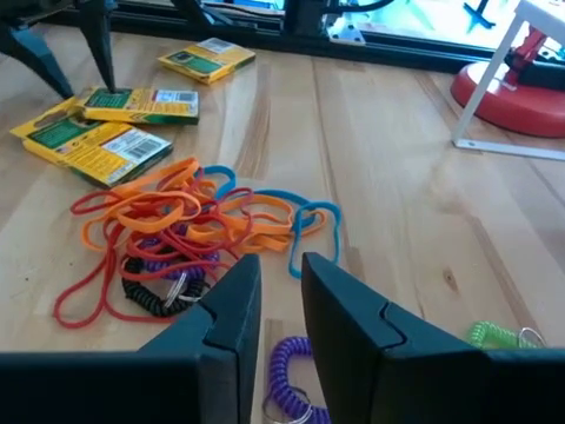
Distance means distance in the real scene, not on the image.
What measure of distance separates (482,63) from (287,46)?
0.833ft

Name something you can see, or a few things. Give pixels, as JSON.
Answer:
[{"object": "purple coiled ring", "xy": [288, 376]}]

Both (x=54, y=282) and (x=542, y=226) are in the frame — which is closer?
(x=54, y=282)

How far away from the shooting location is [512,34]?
33.3cm

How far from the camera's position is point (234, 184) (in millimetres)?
302

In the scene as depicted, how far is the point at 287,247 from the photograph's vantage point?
0.269 metres

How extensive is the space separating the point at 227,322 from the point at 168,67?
434 millimetres

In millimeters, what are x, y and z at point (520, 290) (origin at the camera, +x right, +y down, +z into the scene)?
(164, 54, 277)

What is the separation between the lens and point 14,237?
0.772 ft

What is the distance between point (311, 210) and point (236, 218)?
74 millimetres

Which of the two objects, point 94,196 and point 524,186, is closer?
point 94,196

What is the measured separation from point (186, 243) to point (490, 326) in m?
0.191

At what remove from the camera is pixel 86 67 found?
410mm

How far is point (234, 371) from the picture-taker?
0.053 m

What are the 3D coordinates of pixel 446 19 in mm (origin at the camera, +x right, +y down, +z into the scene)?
(1451, -1712, 3501)

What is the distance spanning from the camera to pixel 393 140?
1.293 feet

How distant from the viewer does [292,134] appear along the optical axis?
0.374m

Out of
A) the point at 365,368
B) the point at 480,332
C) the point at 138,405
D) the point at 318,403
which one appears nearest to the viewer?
the point at 138,405
